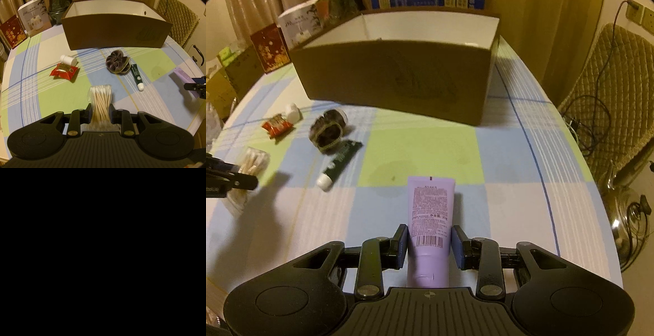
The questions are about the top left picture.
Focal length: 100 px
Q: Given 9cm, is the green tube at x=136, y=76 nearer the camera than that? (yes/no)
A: no
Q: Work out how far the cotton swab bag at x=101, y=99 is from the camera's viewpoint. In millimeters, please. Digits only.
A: 145
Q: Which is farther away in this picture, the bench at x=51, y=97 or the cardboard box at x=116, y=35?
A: cardboard box
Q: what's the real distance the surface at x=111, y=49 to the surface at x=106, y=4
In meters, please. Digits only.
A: 0.262
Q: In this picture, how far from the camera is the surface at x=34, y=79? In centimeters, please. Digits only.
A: 24.2
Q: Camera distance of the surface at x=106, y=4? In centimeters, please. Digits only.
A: 34.1
